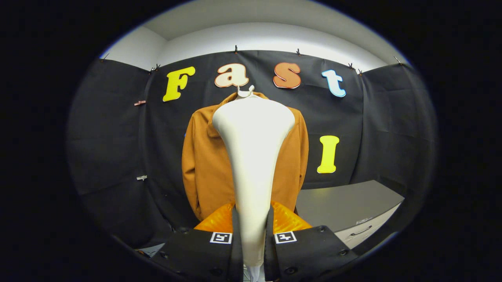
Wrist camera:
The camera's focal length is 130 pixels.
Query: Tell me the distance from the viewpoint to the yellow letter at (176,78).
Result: The range from the camera to the yellow letter at (176,78) is 74.5 centimeters.
